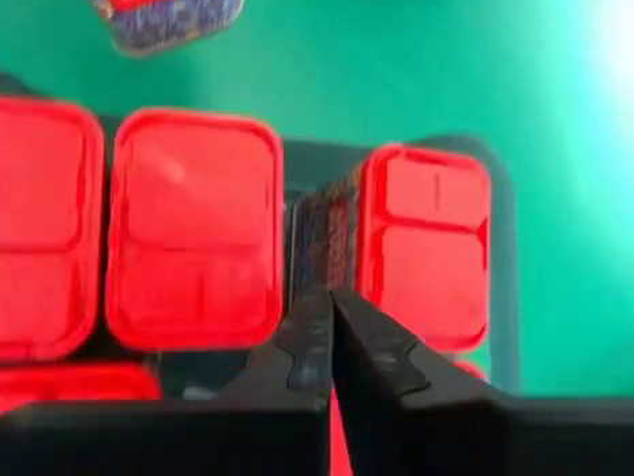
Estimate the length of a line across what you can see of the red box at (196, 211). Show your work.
True size ≈ 6.2 cm
Opposite edges: (192, 348), (200, 114)
Apparent size = sqrt((200 - 192)^2 + (348 - 114)^2) = 234 px
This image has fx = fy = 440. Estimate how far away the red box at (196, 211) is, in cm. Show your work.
Distance from the camera = focal length * true size / apparent size = 440 * 6.2 / 234 = 11.7 cm
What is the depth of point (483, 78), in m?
0.26
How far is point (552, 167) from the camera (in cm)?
27.2
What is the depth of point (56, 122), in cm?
11.2
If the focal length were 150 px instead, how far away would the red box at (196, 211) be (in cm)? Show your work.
Distance from the camera = focal length * true size / apparent size = 150 * 6.2 / 234 = 4.0 cm
